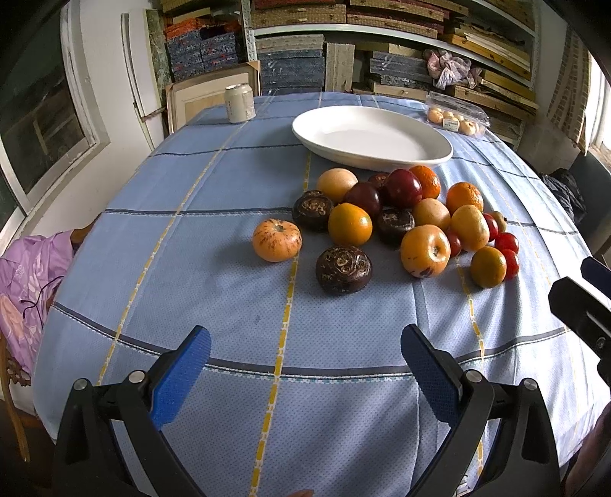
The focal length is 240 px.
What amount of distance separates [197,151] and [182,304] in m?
0.31

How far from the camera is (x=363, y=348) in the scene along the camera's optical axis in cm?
15.3

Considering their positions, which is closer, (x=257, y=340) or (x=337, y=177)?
(x=257, y=340)

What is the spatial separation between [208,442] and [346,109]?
0.52 metres

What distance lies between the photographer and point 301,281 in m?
0.19

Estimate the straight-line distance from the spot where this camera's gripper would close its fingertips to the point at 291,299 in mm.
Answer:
51

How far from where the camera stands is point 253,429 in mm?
119

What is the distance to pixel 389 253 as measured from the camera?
204 millimetres

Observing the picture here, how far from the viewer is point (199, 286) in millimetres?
190

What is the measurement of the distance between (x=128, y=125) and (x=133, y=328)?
1428 millimetres

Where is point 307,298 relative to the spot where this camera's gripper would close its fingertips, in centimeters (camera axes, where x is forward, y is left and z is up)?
(5.0, -0.1, 0.6)

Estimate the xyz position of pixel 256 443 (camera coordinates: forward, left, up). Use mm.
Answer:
(113, 32, -115)

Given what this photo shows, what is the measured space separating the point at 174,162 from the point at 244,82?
1099mm

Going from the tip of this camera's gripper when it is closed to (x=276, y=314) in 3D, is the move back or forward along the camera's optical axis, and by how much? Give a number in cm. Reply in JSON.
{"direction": "forward", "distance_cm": 4.2}

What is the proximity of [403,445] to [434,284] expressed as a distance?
5.21 inches

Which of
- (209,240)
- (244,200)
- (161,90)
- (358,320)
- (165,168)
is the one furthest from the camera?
(161,90)

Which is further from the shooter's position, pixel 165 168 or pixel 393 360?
pixel 165 168

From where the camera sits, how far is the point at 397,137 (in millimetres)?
357

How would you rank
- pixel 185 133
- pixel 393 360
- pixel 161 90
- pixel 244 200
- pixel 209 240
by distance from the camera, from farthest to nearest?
pixel 161 90 > pixel 185 133 > pixel 244 200 > pixel 209 240 > pixel 393 360

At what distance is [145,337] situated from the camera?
159 mm

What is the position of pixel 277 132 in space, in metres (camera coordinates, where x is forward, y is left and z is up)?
(0.387, 0.054, 0.237)

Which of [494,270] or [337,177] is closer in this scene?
[494,270]

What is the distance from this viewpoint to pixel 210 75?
3.288 feet

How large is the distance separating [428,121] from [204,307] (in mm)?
607

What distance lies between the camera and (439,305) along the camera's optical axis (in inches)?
6.65

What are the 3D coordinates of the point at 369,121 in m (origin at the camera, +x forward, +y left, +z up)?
(0.388, -0.120, 0.269)

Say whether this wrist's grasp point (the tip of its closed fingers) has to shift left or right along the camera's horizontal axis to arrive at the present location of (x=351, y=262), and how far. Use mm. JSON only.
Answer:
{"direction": "right", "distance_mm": 33}
